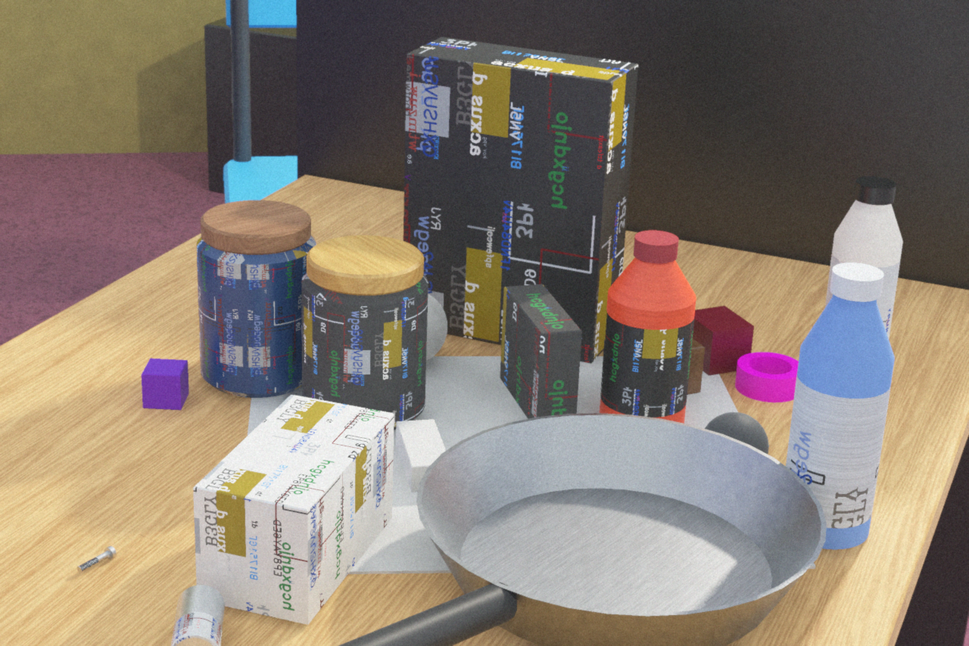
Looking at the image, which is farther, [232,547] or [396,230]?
[396,230]

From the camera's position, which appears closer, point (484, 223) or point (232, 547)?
point (232, 547)

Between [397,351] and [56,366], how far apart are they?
282 mm

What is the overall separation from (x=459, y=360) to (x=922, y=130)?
18.29 inches

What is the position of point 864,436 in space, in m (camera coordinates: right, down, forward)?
(0.228, 0.068, 1.000)

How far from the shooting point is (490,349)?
50.95 inches

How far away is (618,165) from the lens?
1.239 meters

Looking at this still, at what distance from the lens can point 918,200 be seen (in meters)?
1.444

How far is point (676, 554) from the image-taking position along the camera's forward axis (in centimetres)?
100.8

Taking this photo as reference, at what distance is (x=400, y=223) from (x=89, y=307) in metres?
0.330

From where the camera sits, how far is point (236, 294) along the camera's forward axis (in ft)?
3.797

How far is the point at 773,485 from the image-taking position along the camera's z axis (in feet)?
3.378

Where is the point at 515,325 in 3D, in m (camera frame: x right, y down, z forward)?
(0.022, 0.002, 1.189)

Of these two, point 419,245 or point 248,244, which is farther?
point 419,245

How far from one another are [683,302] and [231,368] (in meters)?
0.322

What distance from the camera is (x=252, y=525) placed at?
0.916m

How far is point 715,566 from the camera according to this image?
39.21 inches
